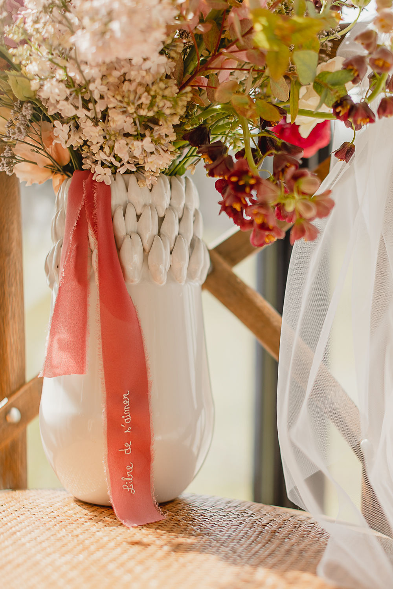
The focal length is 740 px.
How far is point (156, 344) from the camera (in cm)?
56.5
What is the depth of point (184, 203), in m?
0.584
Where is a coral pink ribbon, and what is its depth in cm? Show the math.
Position in the image: (112, 344)
Edge pixels: (74, 174), (139, 524)
Apparent span = sqrt((139 - 74)^2 + (524 - 174)^2) = 356 px
Actual span: about 26.3 cm
Depth = focal length * actual span / apparent span = 740 * 26.3 / 356 = 54.7 cm
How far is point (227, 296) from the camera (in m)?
0.740
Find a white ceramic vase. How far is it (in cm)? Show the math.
Position in the image: (167, 341)
Edge pixels: (108, 504), (164, 176)
Apparent span = sqrt((164 - 108)^2 + (504 - 176)^2) = 333 px
Actual span: about 25.3 cm
Depth = focal length * actual span / apparent span = 740 * 25.3 / 333 = 56.2 cm
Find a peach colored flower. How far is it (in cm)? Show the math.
Position in the image: (39, 160)
Edge pixels: (29, 185), (52, 125)
Apparent span = sqrt((52 - 29)^2 + (185 - 125)^2) = 64 px
Actual span: about 5.0 cm
Depth = focal length * actual span / apparent span = 740 * 5.0 / 64 = 57.8 cm
